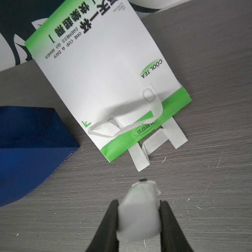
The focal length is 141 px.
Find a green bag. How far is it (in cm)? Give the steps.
Location: (102, 76)
Edge pixels: (69, 110), (158, 48)
Span in the image = √((158 - 69)² + (110 - 48)²) = 108 px
Physical span ≈ 19.3 cm
Depth = focal length × physical span / span in the image = 141 × 19.3 / 108 = 25.2 cm
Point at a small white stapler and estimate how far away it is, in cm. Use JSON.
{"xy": [138, 220], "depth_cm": 7.5}
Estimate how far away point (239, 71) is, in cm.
25.0
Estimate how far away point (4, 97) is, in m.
0.437
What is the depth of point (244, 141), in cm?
22.7
